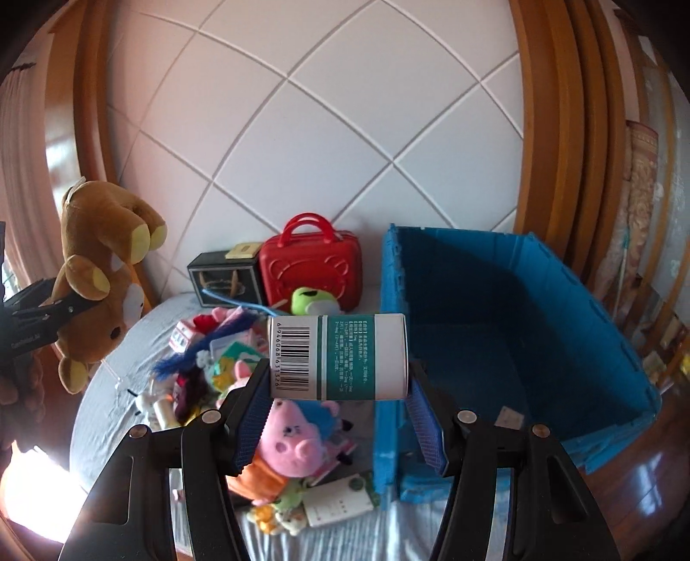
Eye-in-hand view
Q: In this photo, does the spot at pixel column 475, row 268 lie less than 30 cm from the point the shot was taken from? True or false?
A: false
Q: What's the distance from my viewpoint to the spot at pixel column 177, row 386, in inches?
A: Maybe 21.4 in.
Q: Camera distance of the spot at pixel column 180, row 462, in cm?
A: It's roughly 6.0 cm from the lens.
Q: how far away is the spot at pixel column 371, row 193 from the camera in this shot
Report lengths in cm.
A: 79.9 cm or so.
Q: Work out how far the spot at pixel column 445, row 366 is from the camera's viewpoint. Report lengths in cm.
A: Its depth is about 60.9 cm.
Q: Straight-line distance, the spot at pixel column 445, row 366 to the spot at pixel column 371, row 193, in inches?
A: Somewhere around 21.9 in.
